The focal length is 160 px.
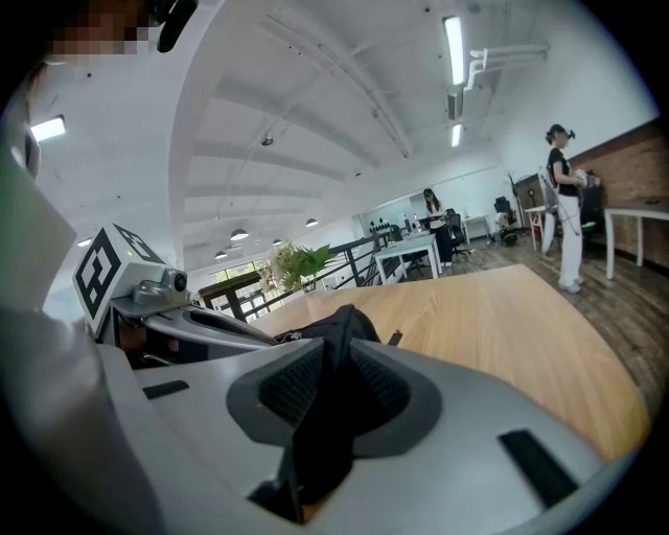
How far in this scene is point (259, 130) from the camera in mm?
2348

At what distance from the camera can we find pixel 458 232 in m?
2.938

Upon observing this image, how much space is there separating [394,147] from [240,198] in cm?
497.0

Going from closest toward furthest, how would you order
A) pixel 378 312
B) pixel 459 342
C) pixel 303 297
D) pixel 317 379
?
1. pixel 317 379
2. pixel 459 342
3. pixel 378 312
4. pixel 303 297

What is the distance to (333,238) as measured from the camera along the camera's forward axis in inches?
234.75

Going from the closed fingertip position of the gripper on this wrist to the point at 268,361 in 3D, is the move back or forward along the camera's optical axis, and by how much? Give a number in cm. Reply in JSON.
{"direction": "back", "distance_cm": 4.0}

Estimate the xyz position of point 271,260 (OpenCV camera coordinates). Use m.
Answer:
(-0.201, -0.008, 0.464)

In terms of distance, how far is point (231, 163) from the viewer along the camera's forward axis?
287.8 centimetres

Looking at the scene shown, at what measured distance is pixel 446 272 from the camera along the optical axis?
101.73 inches

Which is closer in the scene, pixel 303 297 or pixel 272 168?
pixel 303 297

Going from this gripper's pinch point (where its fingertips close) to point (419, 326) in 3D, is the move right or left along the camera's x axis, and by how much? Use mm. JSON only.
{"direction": "right", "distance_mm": 214}

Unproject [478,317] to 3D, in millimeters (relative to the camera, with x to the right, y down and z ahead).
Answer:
(330, 126, 282)

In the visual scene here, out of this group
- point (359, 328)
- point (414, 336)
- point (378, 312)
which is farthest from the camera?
point (378, 312)

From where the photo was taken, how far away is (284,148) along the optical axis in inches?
127.58

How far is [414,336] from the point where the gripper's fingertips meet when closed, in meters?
0.307

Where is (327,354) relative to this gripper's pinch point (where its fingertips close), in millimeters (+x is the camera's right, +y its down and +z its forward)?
(1, 13, -3)

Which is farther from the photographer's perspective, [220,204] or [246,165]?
[220,204]

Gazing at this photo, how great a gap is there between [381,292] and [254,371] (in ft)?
2.196

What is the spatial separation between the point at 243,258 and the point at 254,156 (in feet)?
13.113

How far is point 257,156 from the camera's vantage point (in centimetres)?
310.5

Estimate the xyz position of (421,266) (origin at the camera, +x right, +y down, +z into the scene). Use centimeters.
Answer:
(183.5, 8.2, 314.5)

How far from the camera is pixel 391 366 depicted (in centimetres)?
6.8

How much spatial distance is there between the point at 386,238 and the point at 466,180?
361.8 centimetres

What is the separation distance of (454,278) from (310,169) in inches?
196.65

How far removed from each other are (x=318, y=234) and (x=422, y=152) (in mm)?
4844

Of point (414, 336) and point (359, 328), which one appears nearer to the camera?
point (359, 328)

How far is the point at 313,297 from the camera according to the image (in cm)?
52.5
